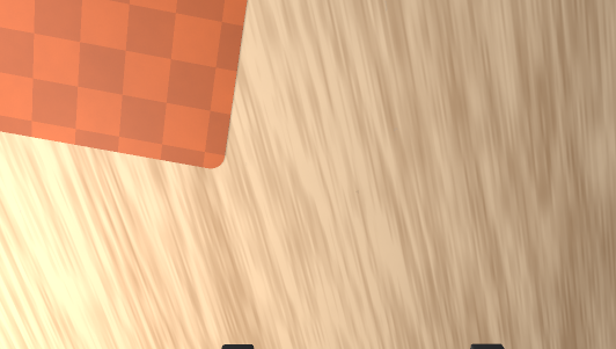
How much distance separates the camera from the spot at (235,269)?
50.6 centimetres
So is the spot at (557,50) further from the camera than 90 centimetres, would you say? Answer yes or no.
no
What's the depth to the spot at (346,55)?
44.4 centimetres
